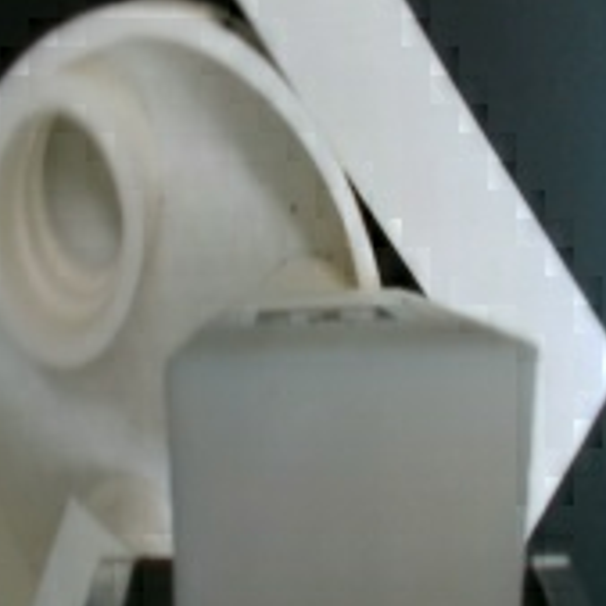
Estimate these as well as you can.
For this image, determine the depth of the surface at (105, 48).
About 11.8 cm
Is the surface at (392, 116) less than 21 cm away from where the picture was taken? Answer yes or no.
Yes
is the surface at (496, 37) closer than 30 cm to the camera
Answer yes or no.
Yes
